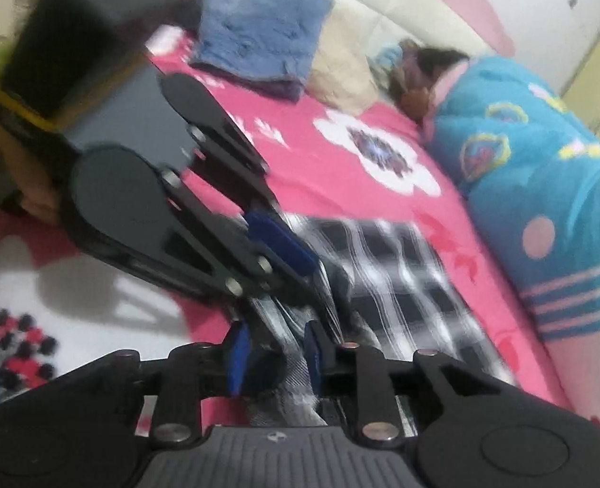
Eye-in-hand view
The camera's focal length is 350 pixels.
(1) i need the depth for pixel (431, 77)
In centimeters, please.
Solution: 95.7 cm
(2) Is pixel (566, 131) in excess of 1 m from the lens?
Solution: no
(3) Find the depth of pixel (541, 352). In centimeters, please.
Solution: 37.5 cm
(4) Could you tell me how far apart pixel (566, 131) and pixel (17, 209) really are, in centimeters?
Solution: 88.6 cm
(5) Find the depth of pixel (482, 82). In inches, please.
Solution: 28.7 in
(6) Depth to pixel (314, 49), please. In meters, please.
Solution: 0.504 m
